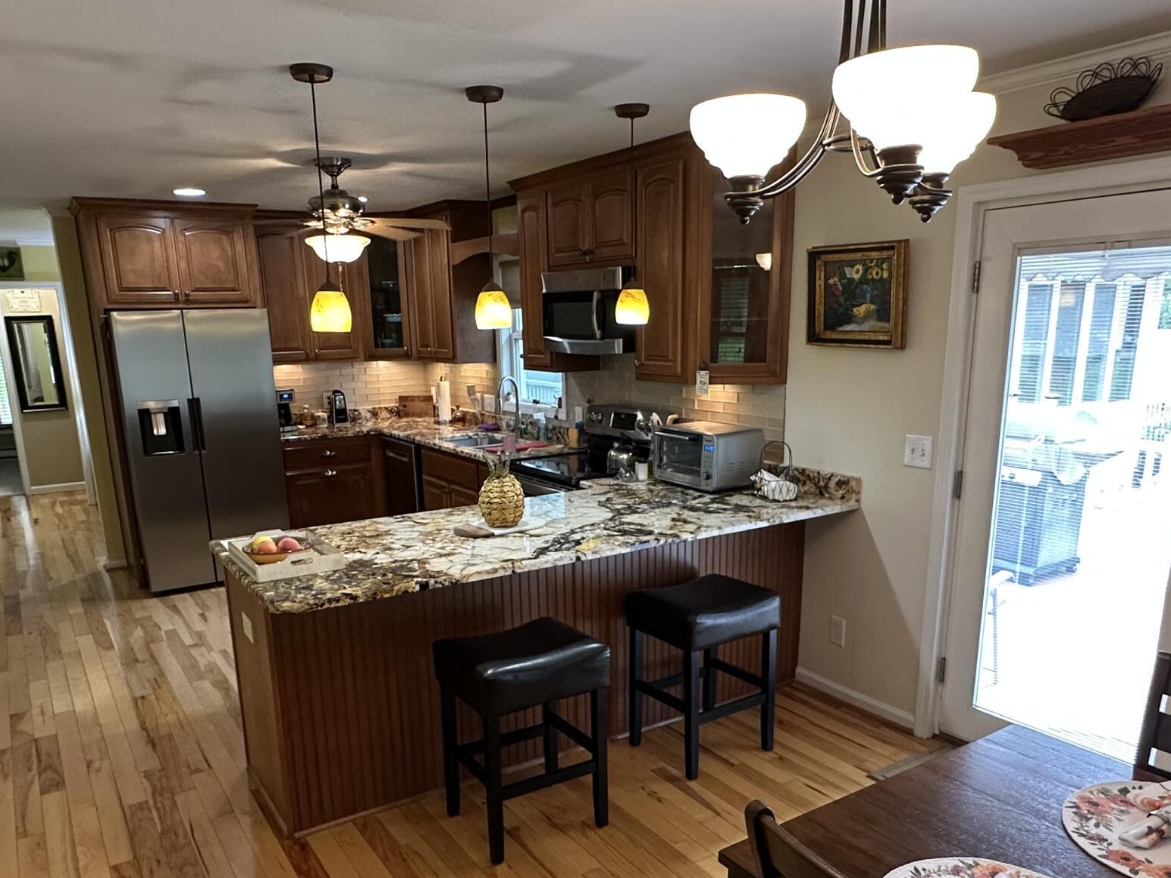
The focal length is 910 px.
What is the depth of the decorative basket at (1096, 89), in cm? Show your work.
Edge pixels: (1045, 107), (1160, 79)
Actual size ≈ 35.3 cm
Apparent size = √((1160 − 1045)² + (107 − 79)²) = 118 px
Depth = focal length × actual size ÷ apparent size = 910 × 35.3 ÷ 118 = 272.2 cm
